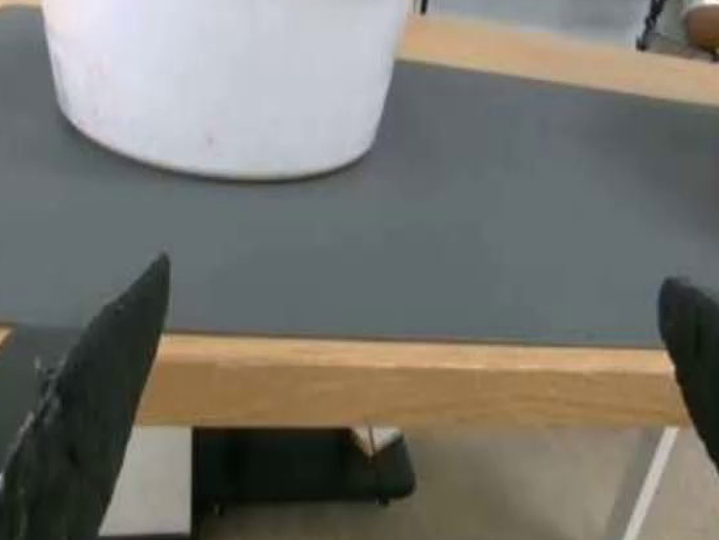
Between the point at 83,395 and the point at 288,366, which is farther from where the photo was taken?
the point at 288,366

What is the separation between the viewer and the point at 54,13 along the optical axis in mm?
321

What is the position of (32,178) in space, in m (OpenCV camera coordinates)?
(-0.163, -0.034, 0.316)

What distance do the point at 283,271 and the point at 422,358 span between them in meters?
0.07

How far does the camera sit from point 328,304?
27.7 centimetres

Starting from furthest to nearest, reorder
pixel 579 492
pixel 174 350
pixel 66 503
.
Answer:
1. pixel 579 492
2. pixel 174 350
3. pixel 66 503

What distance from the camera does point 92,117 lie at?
0.33m

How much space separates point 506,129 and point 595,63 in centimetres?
35.2

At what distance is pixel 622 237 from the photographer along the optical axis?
0.38 m

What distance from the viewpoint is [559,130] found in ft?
1.73

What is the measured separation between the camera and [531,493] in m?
1.40

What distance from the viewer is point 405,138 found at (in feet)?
1.47

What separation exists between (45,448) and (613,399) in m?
0.26

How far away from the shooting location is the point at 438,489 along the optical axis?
4.489 ft

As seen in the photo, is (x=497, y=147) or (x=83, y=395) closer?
(x=83, y=395)

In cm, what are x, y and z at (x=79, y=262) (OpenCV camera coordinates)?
(-11.8, -0.2, 26.8)

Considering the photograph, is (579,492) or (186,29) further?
(579,492)

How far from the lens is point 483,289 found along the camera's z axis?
307 mm

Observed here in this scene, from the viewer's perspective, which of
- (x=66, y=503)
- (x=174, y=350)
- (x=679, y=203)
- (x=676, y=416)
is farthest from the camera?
(x=679, y=203)

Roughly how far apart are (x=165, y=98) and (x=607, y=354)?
22.9cm

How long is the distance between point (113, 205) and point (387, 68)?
0.16 m

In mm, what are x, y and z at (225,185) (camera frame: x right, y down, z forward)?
(-71, -34, 343)

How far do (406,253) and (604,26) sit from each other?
3.38m
